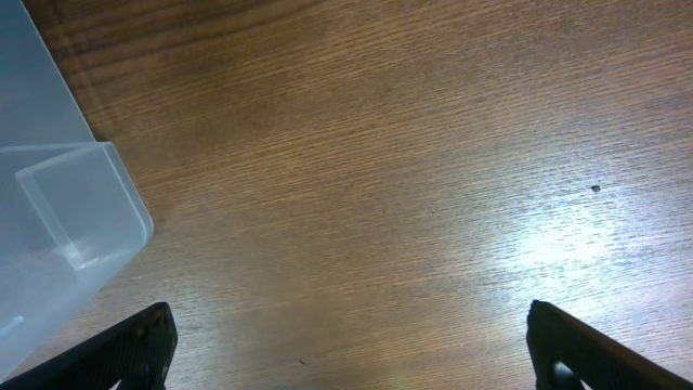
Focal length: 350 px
Report fingertip-to-container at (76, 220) range.
Answer:
The separation between the fingertips and the container measures 23.9 centimeters.
